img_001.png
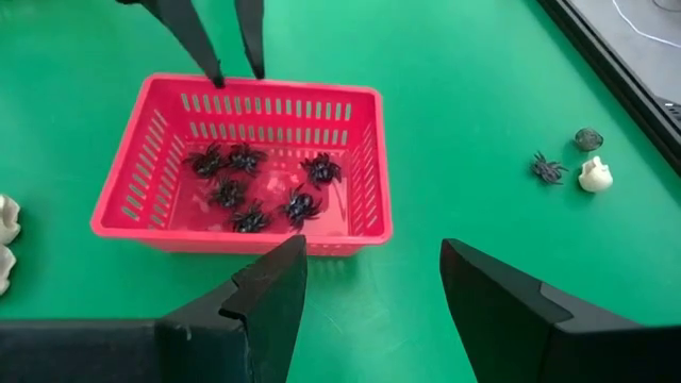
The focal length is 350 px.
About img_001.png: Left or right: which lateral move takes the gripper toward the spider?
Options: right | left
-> right
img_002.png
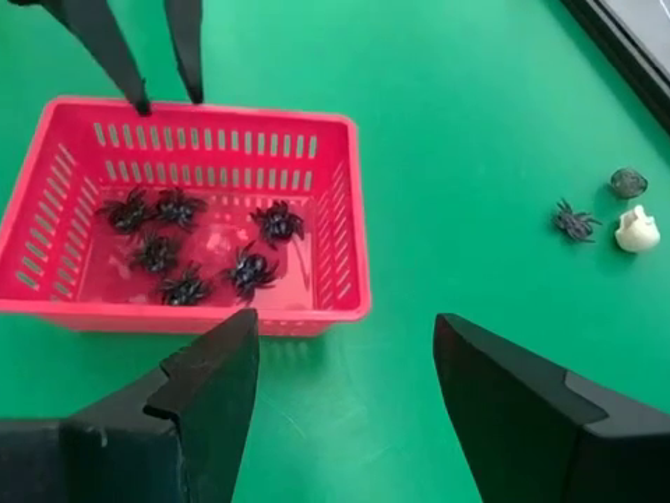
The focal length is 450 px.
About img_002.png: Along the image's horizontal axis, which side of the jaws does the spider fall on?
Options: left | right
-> right
